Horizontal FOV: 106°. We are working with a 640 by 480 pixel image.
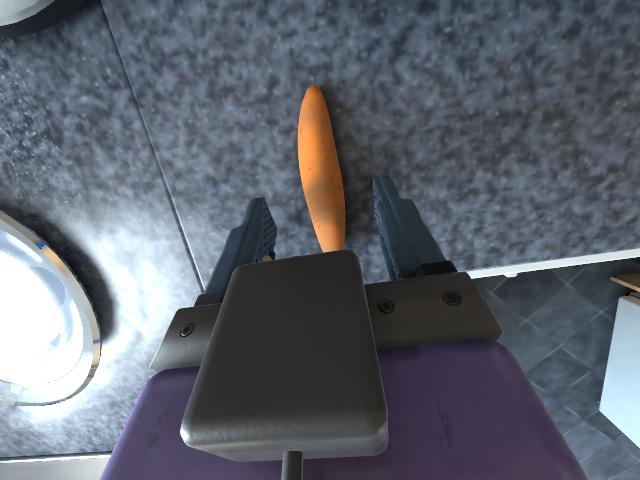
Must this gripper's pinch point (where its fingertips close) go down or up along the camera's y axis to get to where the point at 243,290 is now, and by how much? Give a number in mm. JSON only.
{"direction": "down", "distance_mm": 34}

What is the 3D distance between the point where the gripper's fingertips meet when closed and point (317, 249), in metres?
0.063

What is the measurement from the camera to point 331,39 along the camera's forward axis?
16.6 cm

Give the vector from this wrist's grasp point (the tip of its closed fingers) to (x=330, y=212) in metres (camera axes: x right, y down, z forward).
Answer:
(0.007, 0.002, 0.019)

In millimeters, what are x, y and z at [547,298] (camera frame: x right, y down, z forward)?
(1109, 285, 1168)

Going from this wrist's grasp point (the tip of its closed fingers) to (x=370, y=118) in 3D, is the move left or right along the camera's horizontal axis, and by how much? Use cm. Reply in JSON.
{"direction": "right", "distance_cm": 3.7}

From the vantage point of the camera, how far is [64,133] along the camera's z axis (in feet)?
0.649

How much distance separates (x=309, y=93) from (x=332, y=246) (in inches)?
4.32

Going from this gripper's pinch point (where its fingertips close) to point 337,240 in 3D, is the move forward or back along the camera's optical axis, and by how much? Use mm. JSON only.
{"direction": "forward", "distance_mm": 26}

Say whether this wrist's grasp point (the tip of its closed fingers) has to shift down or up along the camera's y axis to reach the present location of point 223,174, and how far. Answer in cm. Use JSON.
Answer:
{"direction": "up", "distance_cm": 3.2}

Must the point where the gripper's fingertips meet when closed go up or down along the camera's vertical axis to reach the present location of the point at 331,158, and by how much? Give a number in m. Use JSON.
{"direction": "up", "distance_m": 0.036}

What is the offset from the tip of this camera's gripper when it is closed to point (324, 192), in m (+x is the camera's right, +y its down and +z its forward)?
(0.002, -0.012, 0.016)

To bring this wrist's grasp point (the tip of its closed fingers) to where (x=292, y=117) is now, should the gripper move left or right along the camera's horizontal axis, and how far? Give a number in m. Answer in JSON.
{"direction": "left", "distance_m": 0.022}

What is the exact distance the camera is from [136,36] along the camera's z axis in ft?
0.570

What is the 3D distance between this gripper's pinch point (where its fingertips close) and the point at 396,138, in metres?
0.082

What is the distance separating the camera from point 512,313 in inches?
47.39

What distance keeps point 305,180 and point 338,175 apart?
0.025 meters

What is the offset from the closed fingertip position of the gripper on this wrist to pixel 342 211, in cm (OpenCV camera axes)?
(1.6, 0.1, 2.5)

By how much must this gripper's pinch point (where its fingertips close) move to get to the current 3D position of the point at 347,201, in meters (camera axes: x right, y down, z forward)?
(0.022, -0.009, 0.041)
